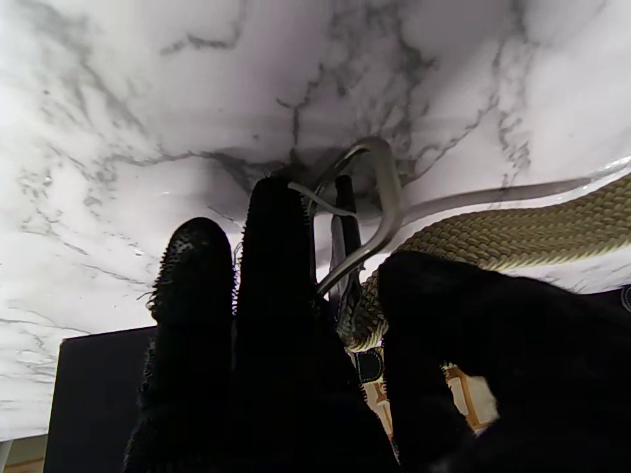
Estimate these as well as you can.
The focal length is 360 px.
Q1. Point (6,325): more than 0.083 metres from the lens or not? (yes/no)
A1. Yes.

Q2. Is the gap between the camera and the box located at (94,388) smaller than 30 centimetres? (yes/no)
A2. Yes.

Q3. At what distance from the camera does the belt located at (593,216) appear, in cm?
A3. Roughly 12.9 centimetres.

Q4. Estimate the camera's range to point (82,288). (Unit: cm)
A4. Roughly 16.6 centimetres.

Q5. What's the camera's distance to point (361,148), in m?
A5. Roughly 0.115 metres.

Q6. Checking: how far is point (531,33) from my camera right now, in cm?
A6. Roughly 8.8 centimetres.

